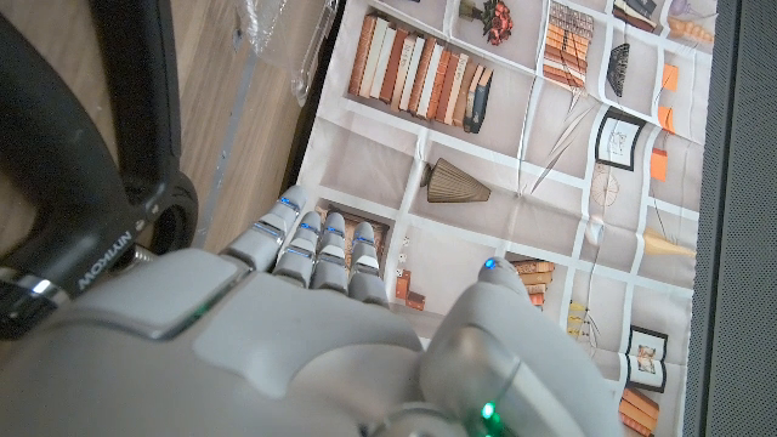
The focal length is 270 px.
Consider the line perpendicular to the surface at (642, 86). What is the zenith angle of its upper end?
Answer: 90°
